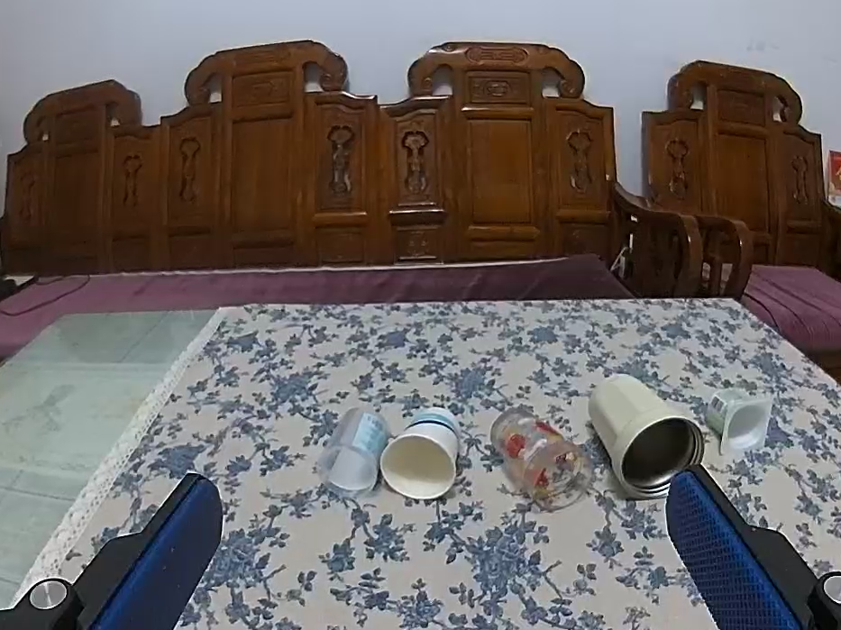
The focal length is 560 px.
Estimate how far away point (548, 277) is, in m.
1.451
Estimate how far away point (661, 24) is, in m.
1.485
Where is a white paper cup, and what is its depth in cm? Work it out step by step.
Location: (419, 461)
Endpoints: (385, 448), (457, 457)
Apparent span = √((457 − 385)² + (457 − 448)²) = 73 px
Real span ≈ 6.8 cm
Distance = focal length × real span ÷ apparent span = 560 × 6.8 ÷ 73 = 52.2 cm
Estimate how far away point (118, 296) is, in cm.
134.8
